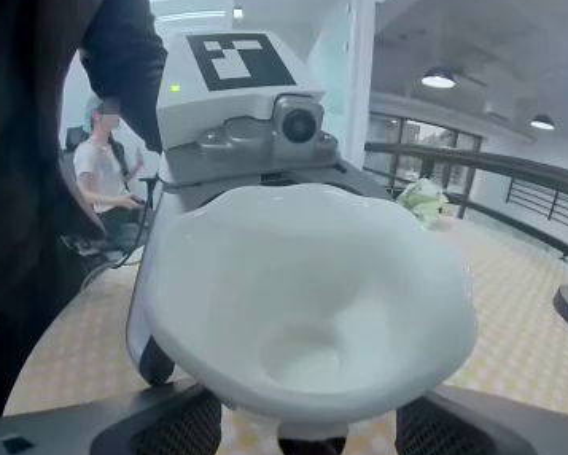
1. Need to know the nearer one: the spot at (228,174) or the spot at (344,77).
The spot at (228,174).
2. hey which is further back, the spot at (190,96) or the spot at (325,285)
The spot at (190,96).
3. Which is closer to where the photo was taken from, the spot at (207,161) or the spot at (417,140)?
The spot at (207,161).
4. The spot at (529,312): more than 0.1 m from the lens or not? True or false?
True.
